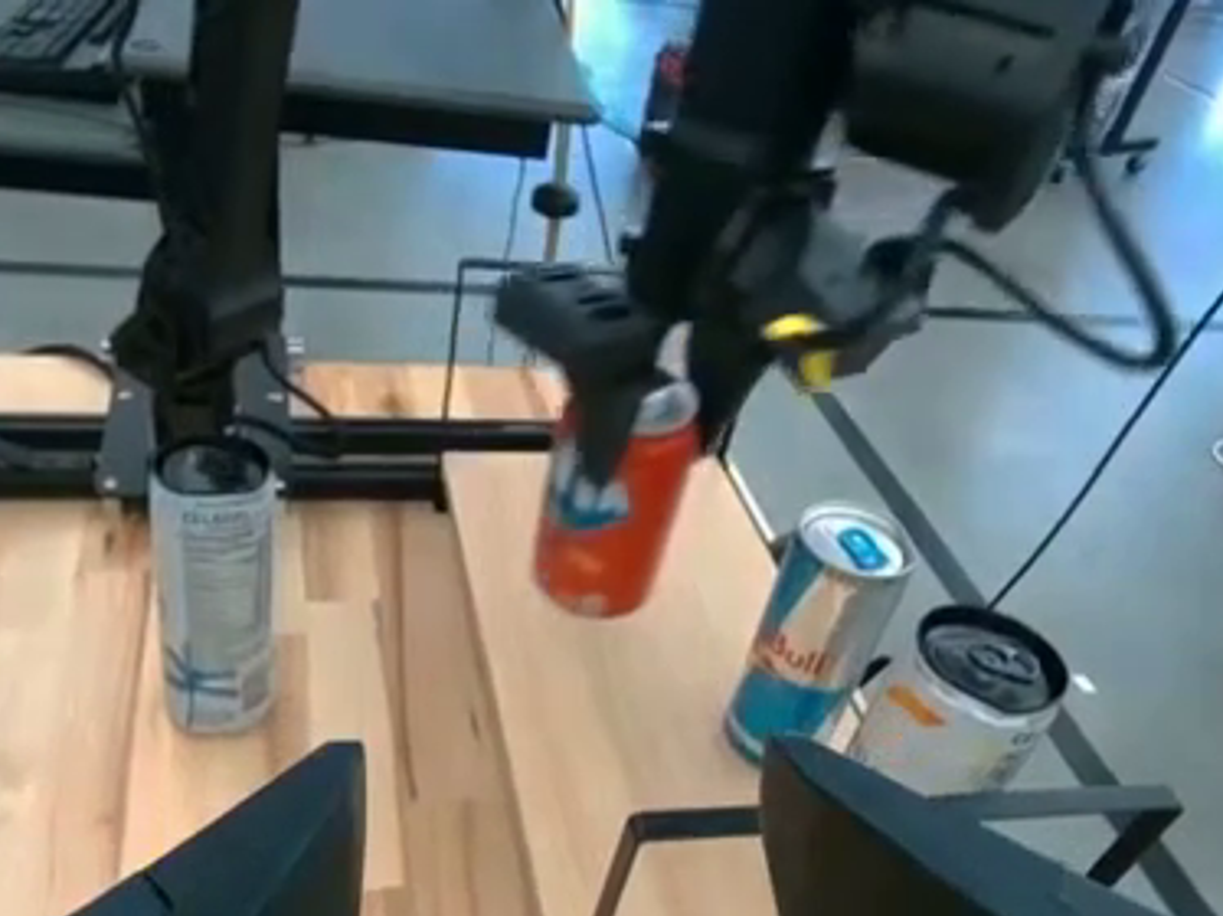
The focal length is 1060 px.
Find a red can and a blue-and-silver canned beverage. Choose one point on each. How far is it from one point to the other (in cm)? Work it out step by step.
Red can: pixel (603, 528), depth ≈ 49.7 cm
Blue-and-silver canned beverage: pixel (210, 475), depth ≈ 48.6 cm
Offset across the image ≈ 18.2 cm
Depth offset = 49.7 - 48.6 = 1.1 cm
Distance = √(offset across the image² + depth offset²) = √(18.2² + 1.1²) = 18.2 cm
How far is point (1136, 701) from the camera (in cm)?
194.8
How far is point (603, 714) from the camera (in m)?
0.55
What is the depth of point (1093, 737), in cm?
185.9
